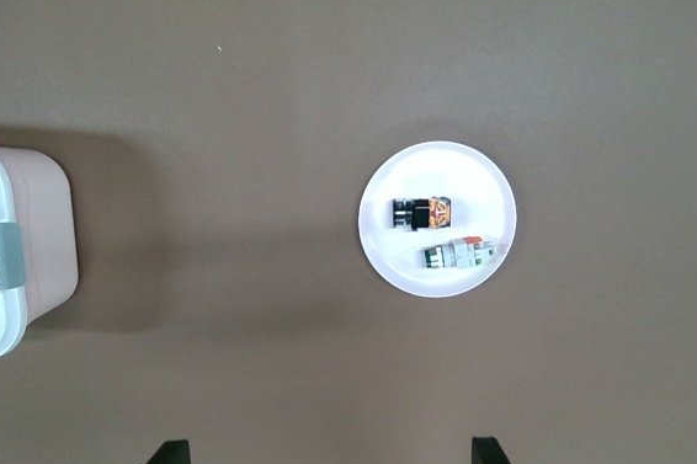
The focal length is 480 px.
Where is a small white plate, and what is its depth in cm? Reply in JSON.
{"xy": [437, 168], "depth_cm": 55.9}
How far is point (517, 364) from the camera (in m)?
0.617
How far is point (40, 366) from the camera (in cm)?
65.7
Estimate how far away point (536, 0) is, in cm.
51.5
